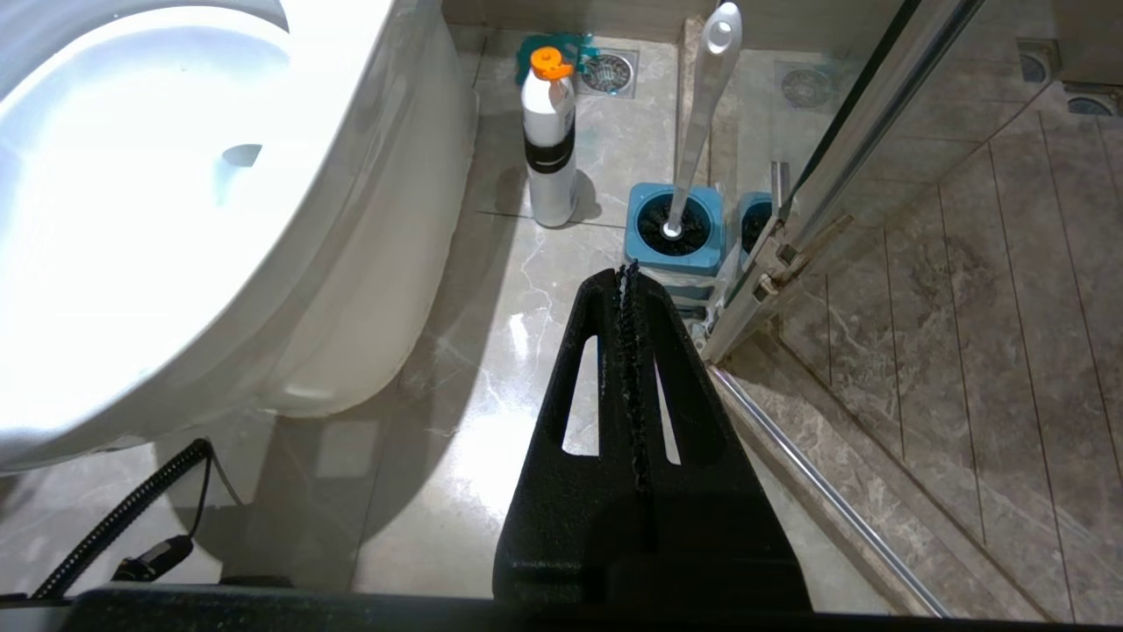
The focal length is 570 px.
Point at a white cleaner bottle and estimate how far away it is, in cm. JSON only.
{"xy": [547, 89], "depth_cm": 59.8}
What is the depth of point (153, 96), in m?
0.54
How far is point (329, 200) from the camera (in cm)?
39.5
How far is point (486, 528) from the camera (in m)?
0.65
